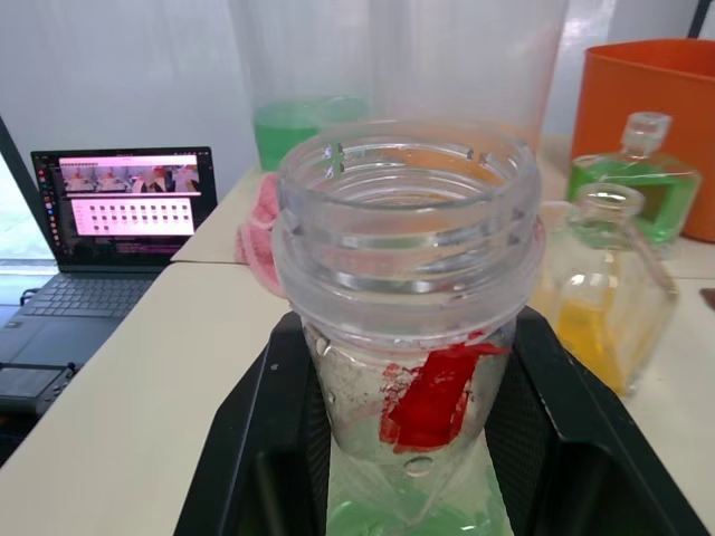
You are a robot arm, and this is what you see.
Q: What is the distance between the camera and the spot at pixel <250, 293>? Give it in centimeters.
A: 38.9 cm
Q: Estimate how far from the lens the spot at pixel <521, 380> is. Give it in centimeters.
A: 6.4 cm
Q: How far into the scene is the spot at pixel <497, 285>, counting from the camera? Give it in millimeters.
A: 59 mm
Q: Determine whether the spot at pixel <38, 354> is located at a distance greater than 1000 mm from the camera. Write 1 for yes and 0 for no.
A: 0
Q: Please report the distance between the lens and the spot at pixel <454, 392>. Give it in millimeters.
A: 61 mm
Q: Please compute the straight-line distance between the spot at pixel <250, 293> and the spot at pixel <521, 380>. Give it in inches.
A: 13.6 in
